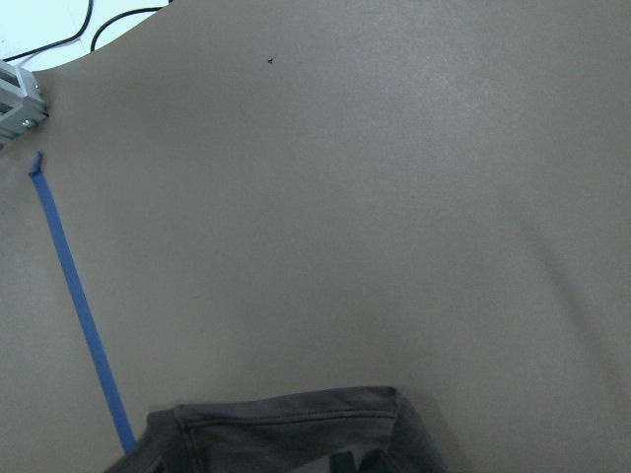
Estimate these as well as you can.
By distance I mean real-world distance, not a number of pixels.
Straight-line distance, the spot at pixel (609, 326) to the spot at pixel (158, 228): 27cm.
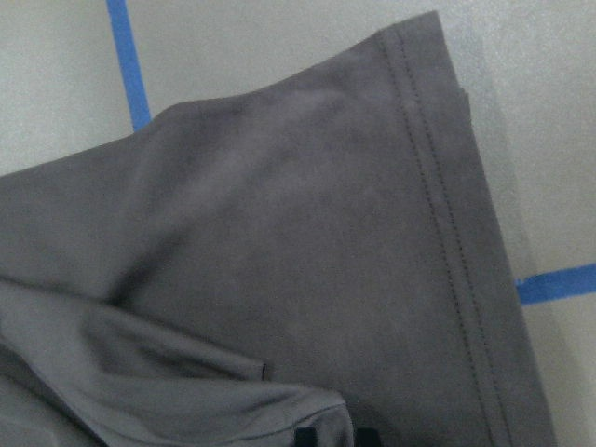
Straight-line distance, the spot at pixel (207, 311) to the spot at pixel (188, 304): 1cm.
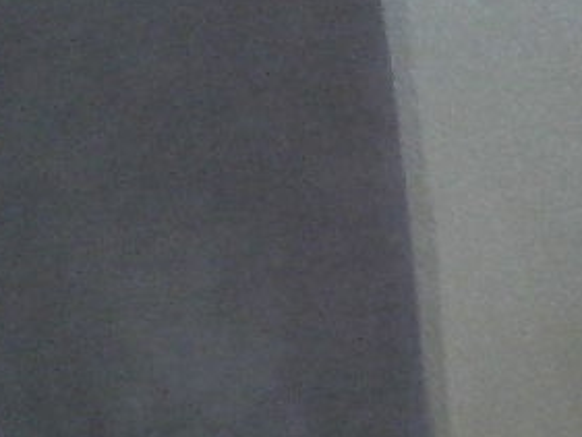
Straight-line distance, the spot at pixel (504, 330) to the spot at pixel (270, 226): 4cm.
